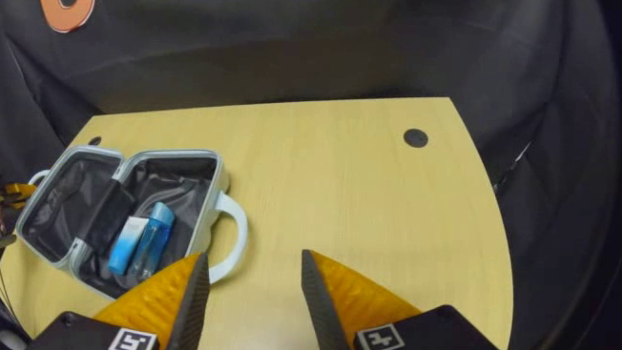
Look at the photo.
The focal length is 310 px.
camera distance: the suitcase seen at 120,211 less than the point at 171,72?
Answer:
Yep.
Any idea how far the suitcase seen at 120,211 is from the point at 39,316? Use cm.
Answer:
33 cm.
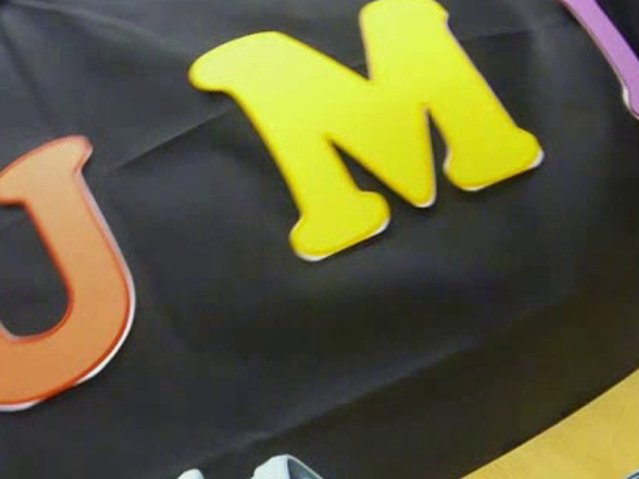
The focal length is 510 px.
Any idea how far the point at 284,193 is from the point at 438,435? Use cm.
Answer:
36 cm.
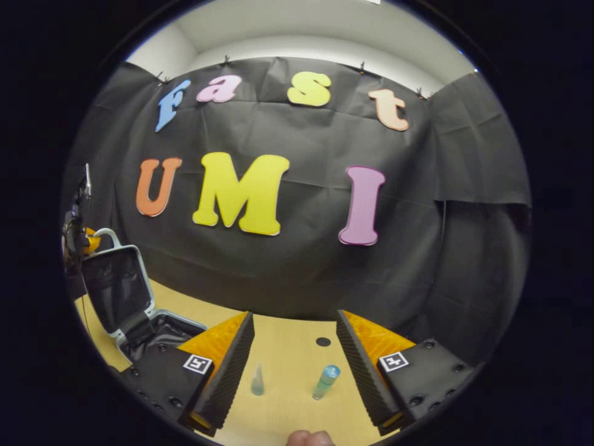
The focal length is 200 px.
Any idea how far the wooden table seen at 289,347 is from the point at 183,327? Use cm.
Answer:
36 cm.
